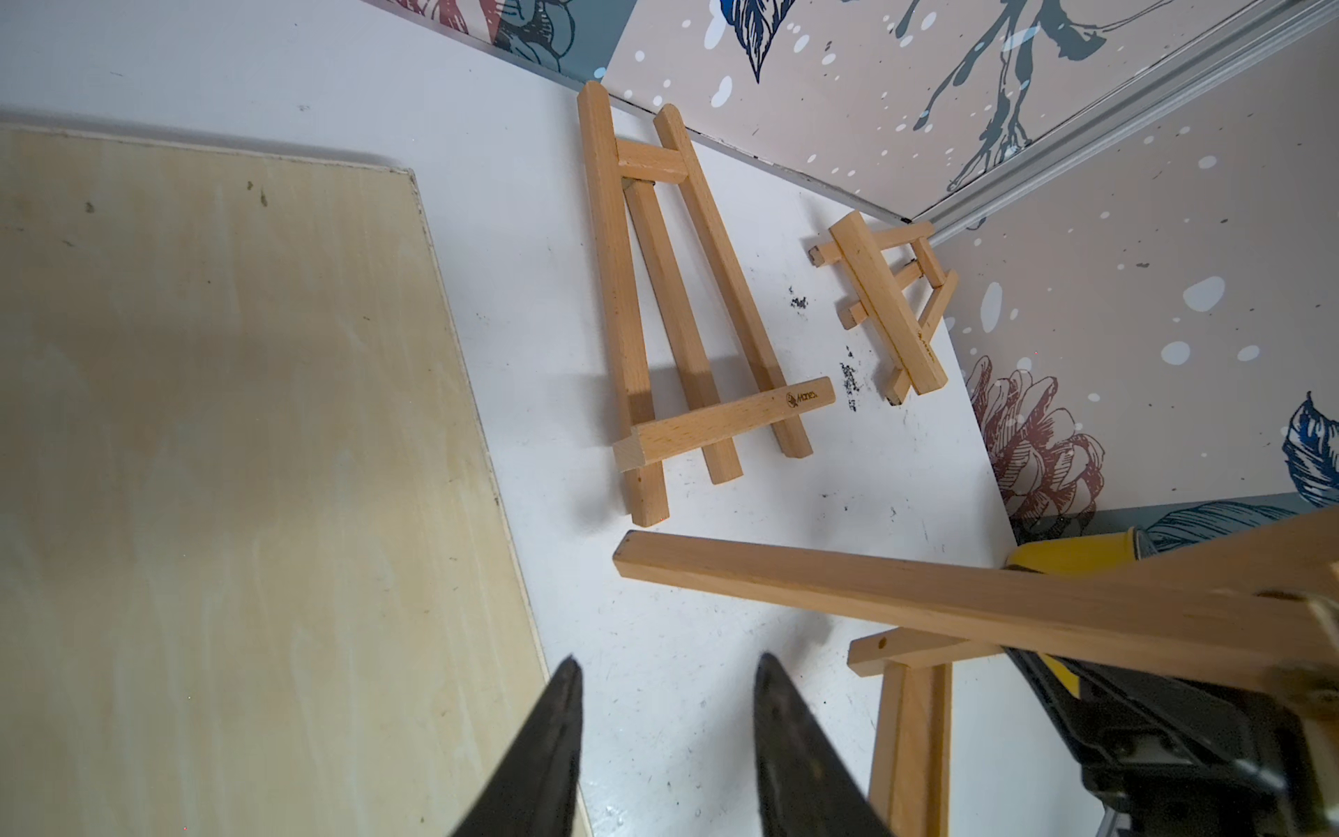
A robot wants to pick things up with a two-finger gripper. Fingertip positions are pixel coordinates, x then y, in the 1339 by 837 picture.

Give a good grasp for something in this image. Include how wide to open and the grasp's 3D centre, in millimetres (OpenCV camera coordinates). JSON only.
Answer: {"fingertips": [[715, 395], [735, 455]], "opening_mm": 41, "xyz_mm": [40, 10, 324]}

